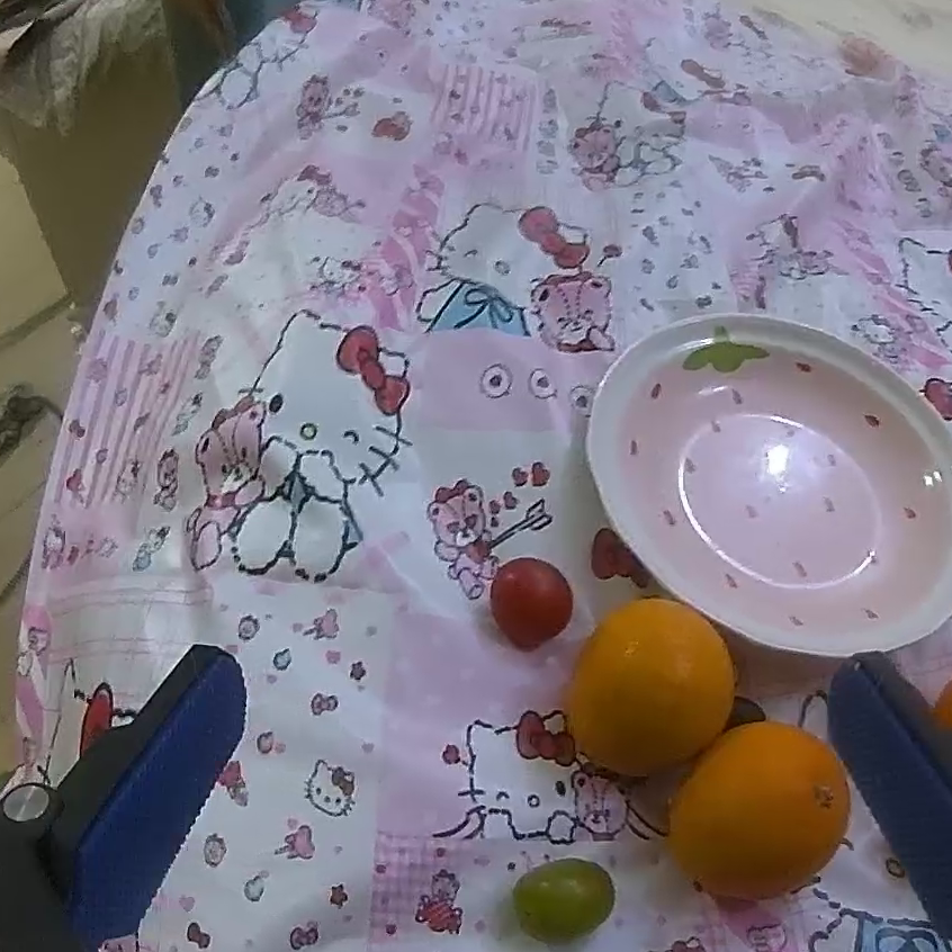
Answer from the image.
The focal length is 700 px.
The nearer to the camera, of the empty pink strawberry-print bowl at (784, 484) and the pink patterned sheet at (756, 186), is the empty pink strawberry-print bowl.
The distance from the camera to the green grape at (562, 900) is 17.9 cm.
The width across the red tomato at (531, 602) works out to 3.1 cm.
